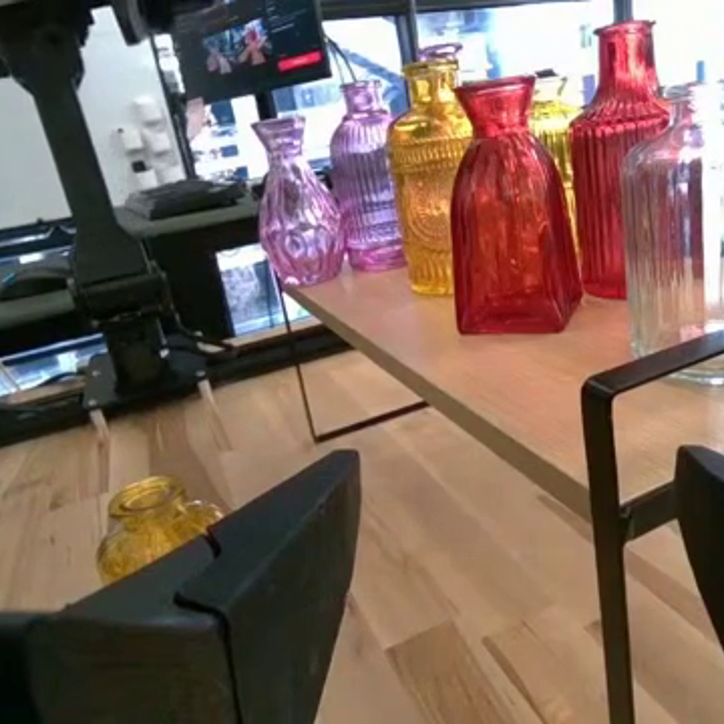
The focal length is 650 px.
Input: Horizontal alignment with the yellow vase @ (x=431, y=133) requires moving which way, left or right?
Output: Left
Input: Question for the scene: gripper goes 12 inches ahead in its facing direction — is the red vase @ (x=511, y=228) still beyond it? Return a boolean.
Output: False
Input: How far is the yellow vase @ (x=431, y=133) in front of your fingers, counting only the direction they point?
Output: Approximately 11.2 inches
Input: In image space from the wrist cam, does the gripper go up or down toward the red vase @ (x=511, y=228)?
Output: Up
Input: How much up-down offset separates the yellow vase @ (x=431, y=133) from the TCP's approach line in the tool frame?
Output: 1.9 inches up
